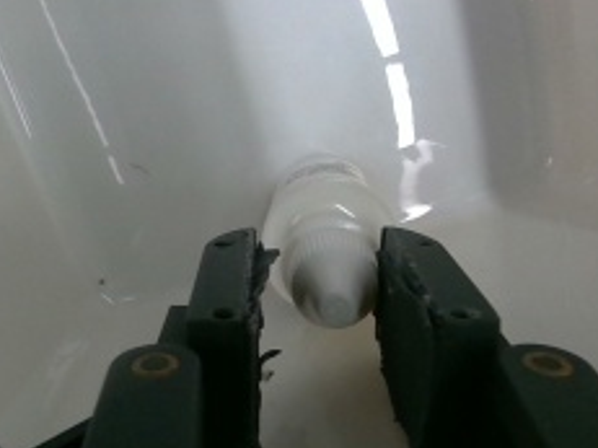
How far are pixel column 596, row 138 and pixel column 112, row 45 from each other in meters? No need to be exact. Around 0.14 m.
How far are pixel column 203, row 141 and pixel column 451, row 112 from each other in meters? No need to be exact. Around 0.08 m.
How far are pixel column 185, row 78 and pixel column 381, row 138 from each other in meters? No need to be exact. Around 0.06 m.
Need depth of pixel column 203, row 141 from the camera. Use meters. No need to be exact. Around 0.17 m.
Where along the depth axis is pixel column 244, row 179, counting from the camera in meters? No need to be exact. Around 0.17 m.
